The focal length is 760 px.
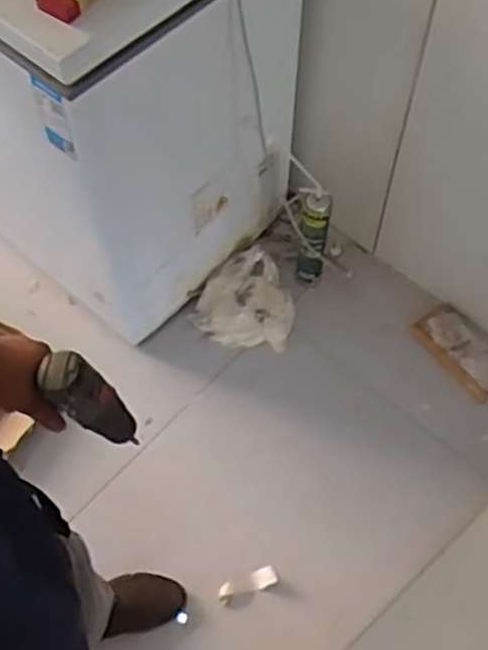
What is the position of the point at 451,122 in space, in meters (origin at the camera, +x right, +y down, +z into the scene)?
(0.413, -0.403, 1.475)

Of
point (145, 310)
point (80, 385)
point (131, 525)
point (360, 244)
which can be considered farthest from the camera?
point (360, 244)

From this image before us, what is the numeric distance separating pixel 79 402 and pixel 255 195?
38.78 inches

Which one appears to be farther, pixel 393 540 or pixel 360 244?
pixel 360 244

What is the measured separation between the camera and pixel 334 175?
1775 mm

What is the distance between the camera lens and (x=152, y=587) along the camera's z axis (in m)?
1.494

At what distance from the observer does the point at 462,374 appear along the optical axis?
1.735 m

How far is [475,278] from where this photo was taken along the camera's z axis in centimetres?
177.2

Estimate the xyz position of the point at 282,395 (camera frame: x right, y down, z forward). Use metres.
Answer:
(0.086, 0.158, 1.716)

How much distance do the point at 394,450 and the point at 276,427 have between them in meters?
0.261

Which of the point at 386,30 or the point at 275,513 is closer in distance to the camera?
the point at 386,30

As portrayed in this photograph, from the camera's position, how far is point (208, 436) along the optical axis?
65.27 inches

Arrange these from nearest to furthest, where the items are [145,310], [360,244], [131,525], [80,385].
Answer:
[80,385] → [131,525] → [145,310] → [360,244]

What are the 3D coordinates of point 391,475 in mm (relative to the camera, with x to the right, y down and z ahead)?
(310, 316, 1594)

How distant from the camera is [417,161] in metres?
1.616

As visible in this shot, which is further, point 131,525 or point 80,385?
point 131,525

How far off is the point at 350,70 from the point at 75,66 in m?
0.695

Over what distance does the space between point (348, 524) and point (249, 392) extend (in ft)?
1.202

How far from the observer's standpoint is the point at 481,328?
5.889 feet

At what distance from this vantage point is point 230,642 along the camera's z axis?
1.501 m

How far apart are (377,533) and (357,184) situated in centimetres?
78.9

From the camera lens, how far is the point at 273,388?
1.727m

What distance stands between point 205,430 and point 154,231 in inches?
17.37
